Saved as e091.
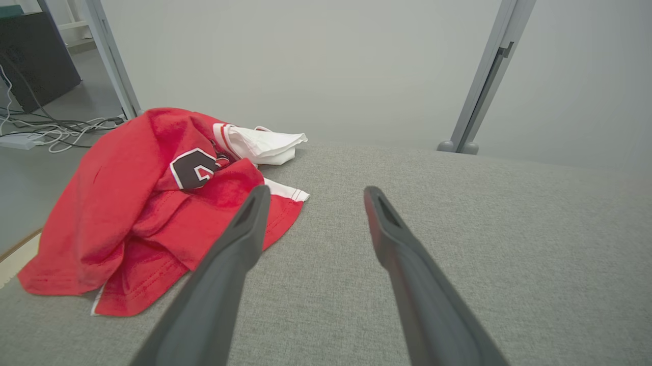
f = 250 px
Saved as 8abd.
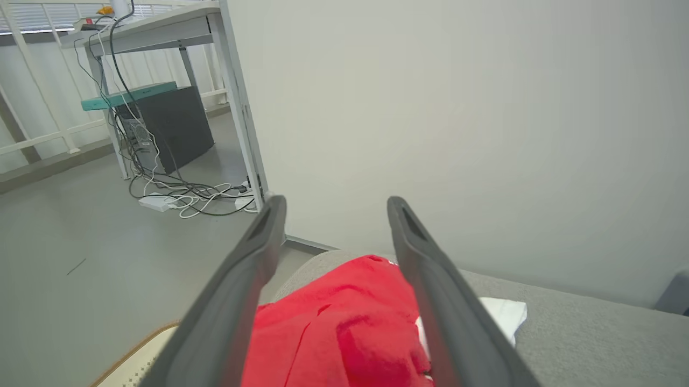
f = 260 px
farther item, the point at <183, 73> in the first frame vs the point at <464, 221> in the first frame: point at <183, 73> in the first frame
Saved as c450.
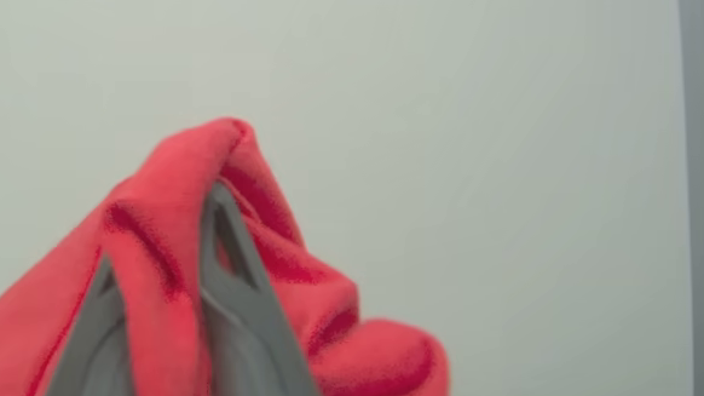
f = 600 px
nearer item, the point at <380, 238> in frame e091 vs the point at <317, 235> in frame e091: point at <380, 238> in frame e091
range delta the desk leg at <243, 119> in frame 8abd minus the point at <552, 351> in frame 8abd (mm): 551
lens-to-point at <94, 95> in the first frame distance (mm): 1463
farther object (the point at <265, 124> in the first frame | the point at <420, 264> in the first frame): point at <265, 124> in the first frame
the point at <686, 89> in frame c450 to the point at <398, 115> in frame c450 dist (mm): 221
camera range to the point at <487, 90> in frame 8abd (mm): 444
